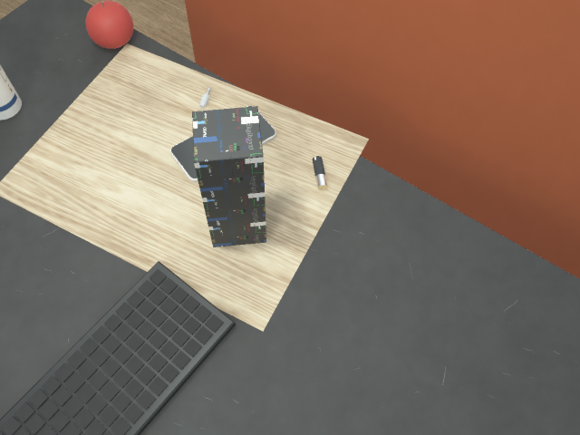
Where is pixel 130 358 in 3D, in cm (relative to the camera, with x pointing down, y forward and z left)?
(16.4, 62.9, 18.5)

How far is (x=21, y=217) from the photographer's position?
0.735m

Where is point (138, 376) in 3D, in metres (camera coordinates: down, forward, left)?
(0.181, 0.616, 0.173)

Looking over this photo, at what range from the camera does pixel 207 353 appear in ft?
2.086

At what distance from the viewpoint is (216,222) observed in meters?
0.661

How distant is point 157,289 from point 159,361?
8.9 cm

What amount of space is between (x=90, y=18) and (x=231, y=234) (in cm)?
43.8

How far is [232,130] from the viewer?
0.570 meters

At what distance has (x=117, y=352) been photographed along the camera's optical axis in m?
0.629

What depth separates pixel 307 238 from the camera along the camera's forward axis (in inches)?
28.65

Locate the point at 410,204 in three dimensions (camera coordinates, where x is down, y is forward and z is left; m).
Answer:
(-0.018, 0.758, -0.166)

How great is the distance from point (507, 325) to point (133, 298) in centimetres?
45.7

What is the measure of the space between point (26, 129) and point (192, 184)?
0.278 metres

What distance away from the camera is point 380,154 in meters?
1.317

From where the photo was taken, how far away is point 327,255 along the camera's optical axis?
28.22 inches

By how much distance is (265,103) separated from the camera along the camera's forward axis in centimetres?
84.2
